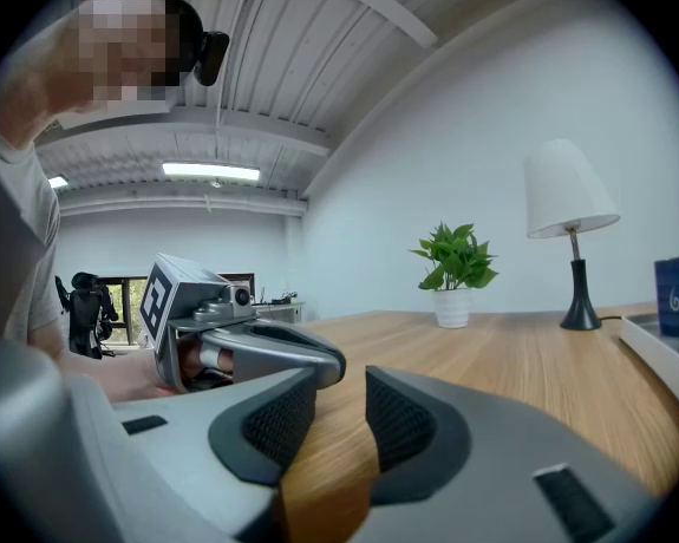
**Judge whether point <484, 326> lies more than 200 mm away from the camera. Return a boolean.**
True

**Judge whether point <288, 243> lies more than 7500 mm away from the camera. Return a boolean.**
False

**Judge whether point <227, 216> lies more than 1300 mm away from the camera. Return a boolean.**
True

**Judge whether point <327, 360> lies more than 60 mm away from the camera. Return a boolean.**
True

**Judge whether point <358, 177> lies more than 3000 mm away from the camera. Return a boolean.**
False

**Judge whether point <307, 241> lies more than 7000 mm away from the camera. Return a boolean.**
False

